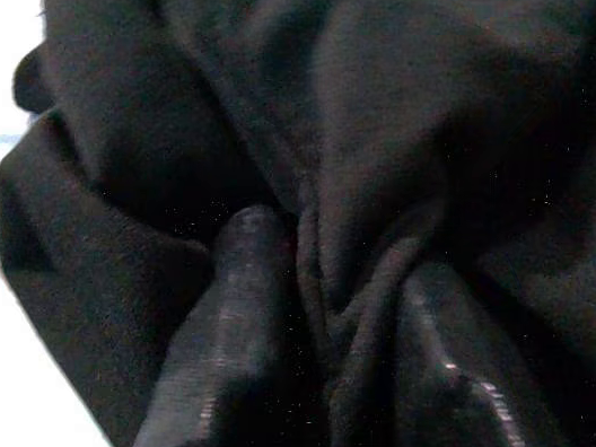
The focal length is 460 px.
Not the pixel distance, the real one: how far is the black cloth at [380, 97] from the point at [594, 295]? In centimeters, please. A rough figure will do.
That's roughly 5 cm.
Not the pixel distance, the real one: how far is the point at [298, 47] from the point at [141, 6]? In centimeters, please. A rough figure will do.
That's roughly 3 cm.
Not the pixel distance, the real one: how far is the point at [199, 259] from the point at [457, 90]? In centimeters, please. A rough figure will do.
That's roughly 5 cm.
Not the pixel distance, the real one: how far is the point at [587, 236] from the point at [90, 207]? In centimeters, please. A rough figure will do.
That's roughly 9 cm.
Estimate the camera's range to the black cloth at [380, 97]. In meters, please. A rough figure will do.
0.07 m.
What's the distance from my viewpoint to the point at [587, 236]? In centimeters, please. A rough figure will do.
8 cm or so.
